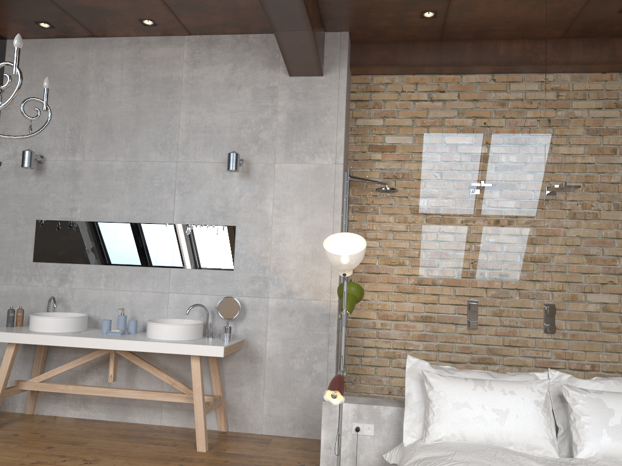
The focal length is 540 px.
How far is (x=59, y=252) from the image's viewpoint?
4745mm

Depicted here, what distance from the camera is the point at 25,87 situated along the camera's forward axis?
4.93 metres

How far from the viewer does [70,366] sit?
172 inches

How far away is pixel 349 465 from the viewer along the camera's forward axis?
344 cm

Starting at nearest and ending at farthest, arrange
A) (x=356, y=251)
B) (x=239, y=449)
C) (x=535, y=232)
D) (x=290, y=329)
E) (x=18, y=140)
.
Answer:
1. (x=356, y=251)
2. (x=535, y=232)
3. (x=239, y=449)
4. (x=290, y=329)
5. (x=18, y=140)

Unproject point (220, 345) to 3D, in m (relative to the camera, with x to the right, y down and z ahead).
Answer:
(-0.66, 0.82, 3.94)

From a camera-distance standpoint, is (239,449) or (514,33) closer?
(514,33)

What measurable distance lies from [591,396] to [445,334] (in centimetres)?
93

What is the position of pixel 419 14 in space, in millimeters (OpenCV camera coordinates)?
(768, -1547, 3815)

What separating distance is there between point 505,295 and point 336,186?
1352 millimetres

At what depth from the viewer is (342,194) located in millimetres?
3793

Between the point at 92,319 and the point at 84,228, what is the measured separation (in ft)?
2.61

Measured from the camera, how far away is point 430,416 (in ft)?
9.96

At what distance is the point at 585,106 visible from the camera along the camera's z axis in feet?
11.8

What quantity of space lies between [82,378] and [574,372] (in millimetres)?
3853

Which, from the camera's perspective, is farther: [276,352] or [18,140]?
[18,140]

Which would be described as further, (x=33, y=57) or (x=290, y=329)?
(x=33, y=57)

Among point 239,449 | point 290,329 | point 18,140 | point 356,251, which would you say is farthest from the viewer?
point 18,140

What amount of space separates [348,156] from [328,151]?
2.28 ft

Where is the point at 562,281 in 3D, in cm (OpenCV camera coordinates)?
(165, 32, 354)

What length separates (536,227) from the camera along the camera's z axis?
3.59 m

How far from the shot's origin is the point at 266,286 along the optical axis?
4.46 m

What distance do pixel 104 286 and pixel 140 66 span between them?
1.96m
